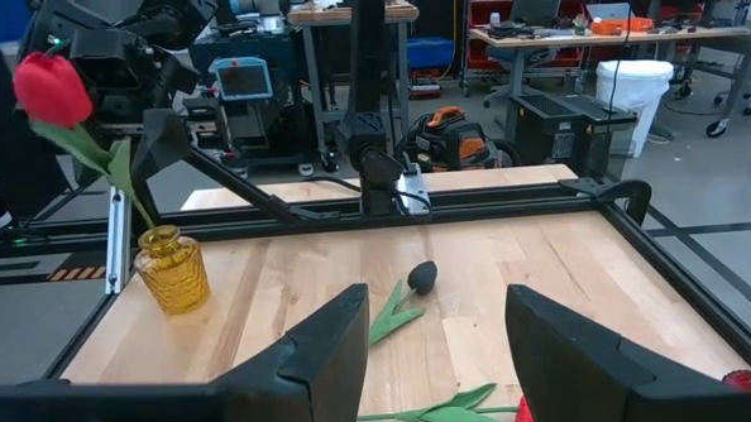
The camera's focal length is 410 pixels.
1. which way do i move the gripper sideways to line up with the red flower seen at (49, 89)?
left
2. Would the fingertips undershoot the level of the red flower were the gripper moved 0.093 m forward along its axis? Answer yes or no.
yes
